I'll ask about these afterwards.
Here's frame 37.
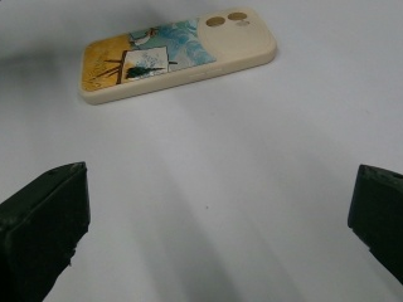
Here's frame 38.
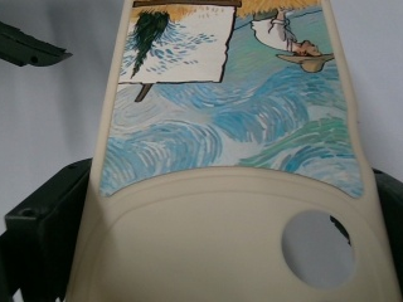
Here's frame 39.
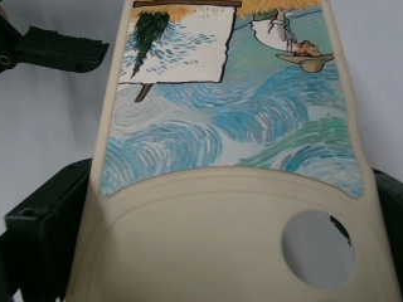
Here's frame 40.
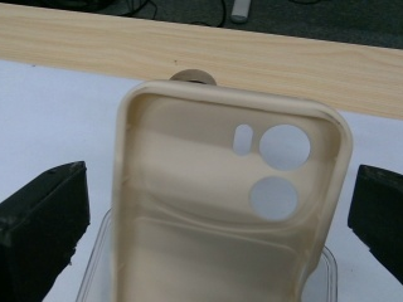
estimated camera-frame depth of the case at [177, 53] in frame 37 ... 232 millimetres
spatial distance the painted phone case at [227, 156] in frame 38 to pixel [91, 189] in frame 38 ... 36 millimetres
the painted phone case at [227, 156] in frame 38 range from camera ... 69 millimetres
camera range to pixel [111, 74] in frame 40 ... 254 millimetres
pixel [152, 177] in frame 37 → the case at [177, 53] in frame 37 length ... 115 millimetres
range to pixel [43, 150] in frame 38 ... 181 millimetres
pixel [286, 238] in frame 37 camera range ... 146 millimetres
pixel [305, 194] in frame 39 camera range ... 66 millimetres
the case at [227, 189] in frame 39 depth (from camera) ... 67 millimetres
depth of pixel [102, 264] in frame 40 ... 183 millimetres
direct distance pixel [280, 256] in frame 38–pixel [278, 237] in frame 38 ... 4 millimetres
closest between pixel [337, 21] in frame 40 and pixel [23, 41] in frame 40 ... pixel [23, 41] in frame 40
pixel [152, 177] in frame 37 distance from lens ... 178 millimetres
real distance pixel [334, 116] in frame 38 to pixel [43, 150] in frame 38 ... 179 millimetres
